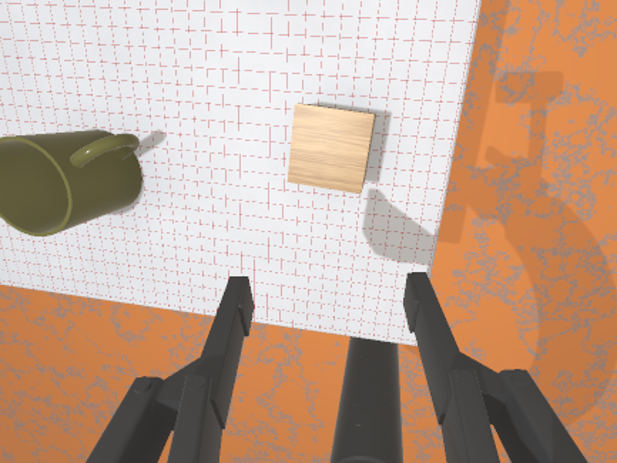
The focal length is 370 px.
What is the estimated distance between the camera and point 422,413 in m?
1.18

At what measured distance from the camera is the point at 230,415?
134.8cm

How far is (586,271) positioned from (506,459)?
692 millimetres

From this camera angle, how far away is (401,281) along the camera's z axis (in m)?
0.35

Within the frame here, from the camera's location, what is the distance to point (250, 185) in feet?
1.16

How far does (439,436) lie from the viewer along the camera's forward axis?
1198 millimetres

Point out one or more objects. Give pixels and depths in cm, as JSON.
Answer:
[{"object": "mug", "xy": [42, 188], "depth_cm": 34.9}, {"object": "block", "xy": [331, 147], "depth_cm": 27.1}]

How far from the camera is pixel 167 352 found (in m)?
1.31

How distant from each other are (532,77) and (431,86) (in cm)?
72.6

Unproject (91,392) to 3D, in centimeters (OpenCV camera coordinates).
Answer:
(-83.3, 62.4, 144.8)

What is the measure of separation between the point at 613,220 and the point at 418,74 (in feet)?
2.98

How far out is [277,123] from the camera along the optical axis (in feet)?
1.08

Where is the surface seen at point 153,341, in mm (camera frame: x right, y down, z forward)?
(-539, 385, 1308)

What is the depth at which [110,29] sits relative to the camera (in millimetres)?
334
